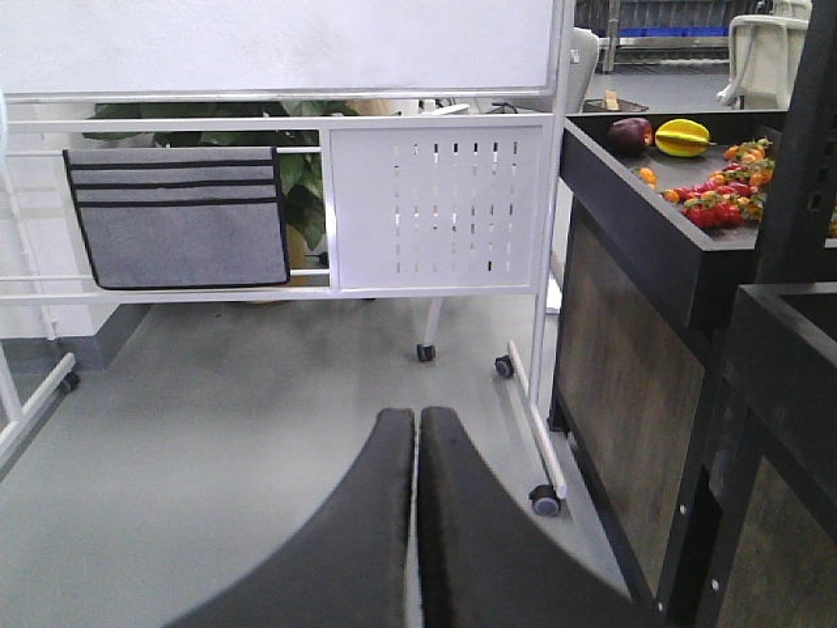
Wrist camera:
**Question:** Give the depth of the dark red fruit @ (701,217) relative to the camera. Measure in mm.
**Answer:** 916

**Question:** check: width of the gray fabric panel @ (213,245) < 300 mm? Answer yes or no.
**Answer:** yes

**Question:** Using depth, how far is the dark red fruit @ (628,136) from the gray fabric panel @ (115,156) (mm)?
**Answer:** 995

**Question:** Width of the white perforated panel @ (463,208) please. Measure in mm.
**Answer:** 411

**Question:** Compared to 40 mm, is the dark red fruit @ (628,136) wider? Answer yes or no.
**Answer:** yes

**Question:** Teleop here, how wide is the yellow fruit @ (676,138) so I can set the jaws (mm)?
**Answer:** 101

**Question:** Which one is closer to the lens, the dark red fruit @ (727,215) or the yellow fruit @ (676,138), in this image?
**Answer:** dark red fruit

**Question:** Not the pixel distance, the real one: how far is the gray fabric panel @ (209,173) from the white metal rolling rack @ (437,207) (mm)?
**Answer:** 452

